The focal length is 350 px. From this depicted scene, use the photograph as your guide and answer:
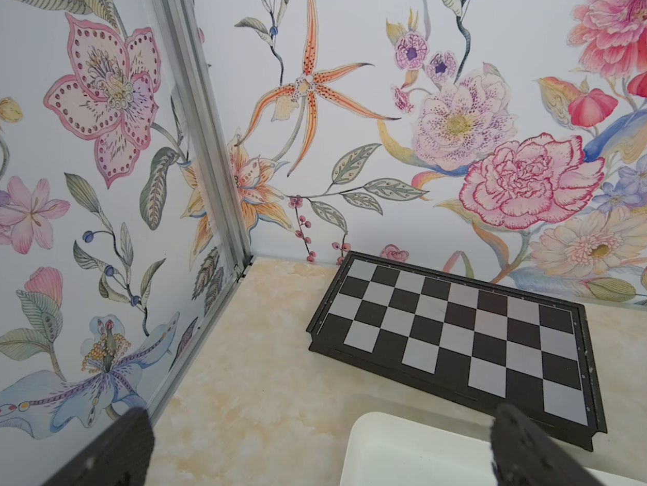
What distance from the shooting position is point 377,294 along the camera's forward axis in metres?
0.478

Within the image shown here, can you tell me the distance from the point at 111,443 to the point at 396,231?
1.614 ft

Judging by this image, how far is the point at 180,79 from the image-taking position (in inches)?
17.73

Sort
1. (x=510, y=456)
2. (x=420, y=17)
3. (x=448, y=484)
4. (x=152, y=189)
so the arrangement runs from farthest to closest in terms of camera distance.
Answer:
(x=152, y=189), (x=420, y=17), (x=448, y=484), (x=510, y=456)

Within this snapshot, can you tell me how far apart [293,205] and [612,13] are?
0.433 m

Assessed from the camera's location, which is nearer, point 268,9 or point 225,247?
point 268,9

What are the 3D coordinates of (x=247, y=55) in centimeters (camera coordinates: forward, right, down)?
(44.6, -10.0, -23.0)

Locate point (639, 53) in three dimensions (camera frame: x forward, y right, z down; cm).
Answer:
(34.2, 31.7, -17.8)

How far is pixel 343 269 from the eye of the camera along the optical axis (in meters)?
0.521

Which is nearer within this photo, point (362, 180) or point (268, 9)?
point (268, 9)

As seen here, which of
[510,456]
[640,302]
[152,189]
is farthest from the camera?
[640,302]

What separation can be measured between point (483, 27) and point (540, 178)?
0.621 ft

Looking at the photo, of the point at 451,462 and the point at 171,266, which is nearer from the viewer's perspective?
the point at 451,462

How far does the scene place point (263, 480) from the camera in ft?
1.161

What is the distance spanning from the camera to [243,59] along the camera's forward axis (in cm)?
45.1

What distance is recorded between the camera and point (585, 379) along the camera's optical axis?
367mm

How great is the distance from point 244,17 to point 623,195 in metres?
0.509

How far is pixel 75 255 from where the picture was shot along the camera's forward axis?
1.155ft

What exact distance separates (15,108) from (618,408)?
0.639 m

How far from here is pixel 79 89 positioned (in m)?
0.331

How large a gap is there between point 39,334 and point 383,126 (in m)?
0.429

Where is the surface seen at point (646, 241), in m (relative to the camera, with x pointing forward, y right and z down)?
(0.448, 0.417, -0.003)

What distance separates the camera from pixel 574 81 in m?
0.370
